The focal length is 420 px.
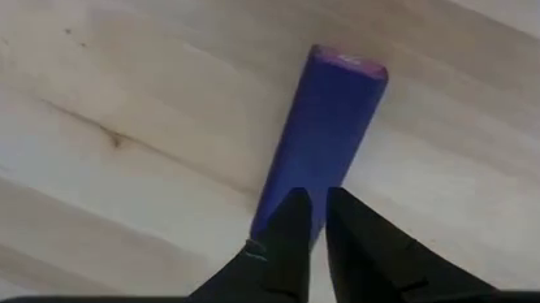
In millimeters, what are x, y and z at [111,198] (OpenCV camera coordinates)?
(-69, 20, 187)

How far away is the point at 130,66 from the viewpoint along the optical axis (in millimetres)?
152

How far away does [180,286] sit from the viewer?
209mm

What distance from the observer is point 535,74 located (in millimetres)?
125

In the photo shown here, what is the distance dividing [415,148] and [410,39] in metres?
0.039

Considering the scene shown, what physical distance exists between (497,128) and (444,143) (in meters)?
0.017

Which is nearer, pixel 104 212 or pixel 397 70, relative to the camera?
pixel 397 70

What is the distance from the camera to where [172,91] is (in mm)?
154

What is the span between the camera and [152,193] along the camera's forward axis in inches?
7.13

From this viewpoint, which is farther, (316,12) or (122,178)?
(122,178)

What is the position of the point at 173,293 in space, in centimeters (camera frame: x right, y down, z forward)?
(-4.8, 7.0, 21.4)

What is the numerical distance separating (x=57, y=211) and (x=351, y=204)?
156 mm

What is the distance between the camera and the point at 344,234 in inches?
3.37

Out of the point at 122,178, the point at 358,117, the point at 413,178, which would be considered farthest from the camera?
the point at 122,178

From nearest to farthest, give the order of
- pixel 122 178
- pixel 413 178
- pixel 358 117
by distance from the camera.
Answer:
pixel 358 117 < pixel 413 178 < pixel 122 178

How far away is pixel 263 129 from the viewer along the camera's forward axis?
154 mm

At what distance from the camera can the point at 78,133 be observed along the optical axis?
0.565 ft

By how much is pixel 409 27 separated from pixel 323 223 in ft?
0.214

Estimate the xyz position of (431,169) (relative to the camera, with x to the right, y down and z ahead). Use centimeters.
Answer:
(5.8, 0.6, 14.9)

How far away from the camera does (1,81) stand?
0.546 ft

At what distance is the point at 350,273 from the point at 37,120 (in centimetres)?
14.7

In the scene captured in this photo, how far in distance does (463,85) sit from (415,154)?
2.9 cm

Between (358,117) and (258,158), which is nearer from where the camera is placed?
(358,117)
